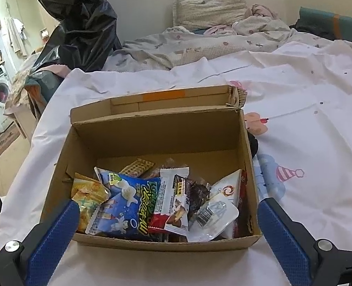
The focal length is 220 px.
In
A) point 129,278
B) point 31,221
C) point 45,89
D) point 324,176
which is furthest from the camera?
point 45,89

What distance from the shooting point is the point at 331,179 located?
0.954 ft

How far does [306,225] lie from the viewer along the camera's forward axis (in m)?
0.253

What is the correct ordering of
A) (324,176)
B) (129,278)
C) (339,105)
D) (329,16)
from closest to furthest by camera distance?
(129,278), (324,176), (339,105), (329,16)

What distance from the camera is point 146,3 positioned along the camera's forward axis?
54.92 inches

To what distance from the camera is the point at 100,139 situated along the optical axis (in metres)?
0.365

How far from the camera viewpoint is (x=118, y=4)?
137.8 centimetres

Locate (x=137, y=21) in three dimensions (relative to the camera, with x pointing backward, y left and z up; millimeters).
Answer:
(-1466, 293, 945)

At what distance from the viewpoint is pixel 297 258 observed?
2.60 inches

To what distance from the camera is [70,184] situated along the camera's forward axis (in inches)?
12.55

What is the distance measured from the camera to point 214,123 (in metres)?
0.324

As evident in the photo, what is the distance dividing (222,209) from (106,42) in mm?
828

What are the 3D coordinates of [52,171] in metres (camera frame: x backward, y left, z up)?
(-0.456, 0.297, -0.071)

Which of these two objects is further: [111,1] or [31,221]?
[111,1]

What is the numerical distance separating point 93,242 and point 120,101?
0.339m

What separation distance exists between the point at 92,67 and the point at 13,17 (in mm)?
2969

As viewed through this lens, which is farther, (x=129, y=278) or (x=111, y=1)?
(x=111, y=1)

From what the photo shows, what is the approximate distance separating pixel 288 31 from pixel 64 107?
1.130m

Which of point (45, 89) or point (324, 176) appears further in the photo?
point (45, 89)

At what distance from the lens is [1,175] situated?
139.7 centimetres

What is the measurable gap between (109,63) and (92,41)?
212 mm

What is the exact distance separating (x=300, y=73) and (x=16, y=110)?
3.906ft

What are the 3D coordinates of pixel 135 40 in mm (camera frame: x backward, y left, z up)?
(-1348, 273, 699)
